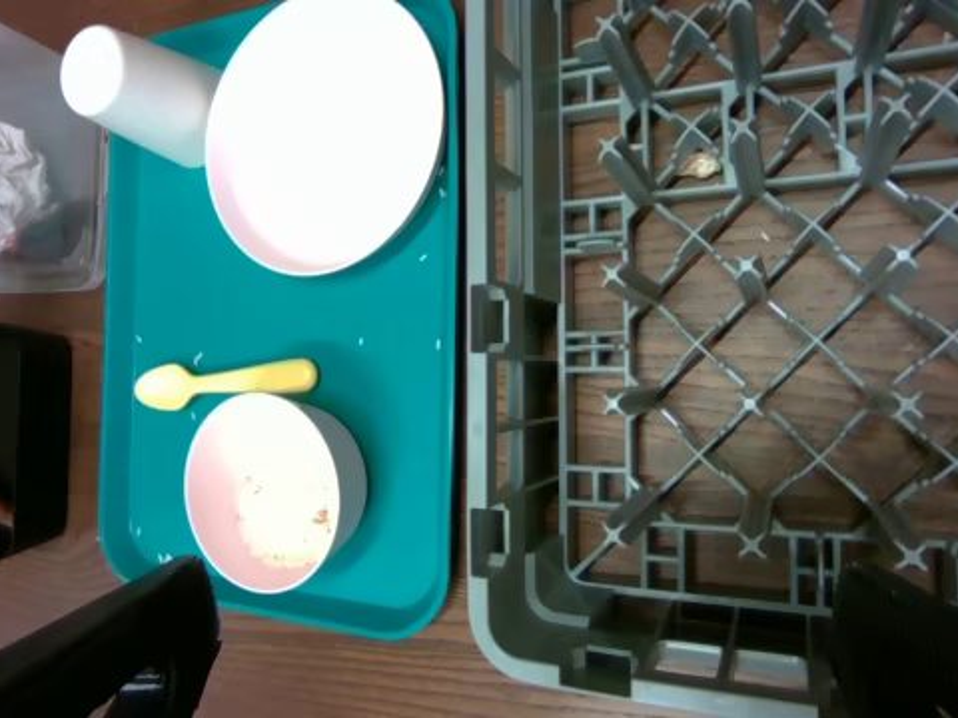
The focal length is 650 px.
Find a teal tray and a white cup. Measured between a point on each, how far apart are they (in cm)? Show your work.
Teal tray: at (204, 312), depth ~ 46.9 cm
White cup: at (138, 88), depth ~ 40.0 cm
Gap in the image plane ~ 13.5 cm
Depth gap = 46.9 - 40.0 = 6.9 cm
Distance = sqrt(gap in the image plane**2 + depth gap**2) = sqrt(13.5**2 + 6.9**2) = 15.2 cm
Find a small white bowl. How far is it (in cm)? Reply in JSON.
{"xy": [262, 435], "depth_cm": 41.1}
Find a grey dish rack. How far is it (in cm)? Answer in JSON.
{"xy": [653, 637], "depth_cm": 28.5}
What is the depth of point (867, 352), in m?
0.30
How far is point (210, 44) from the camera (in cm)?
47.0
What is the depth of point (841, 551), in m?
0.30
